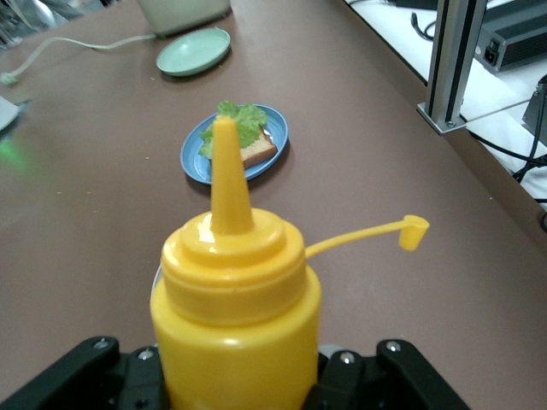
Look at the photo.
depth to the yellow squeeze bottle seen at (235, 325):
8.0 centimetres
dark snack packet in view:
No
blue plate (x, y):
(192, 162)
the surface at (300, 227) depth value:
47.4 centimetres
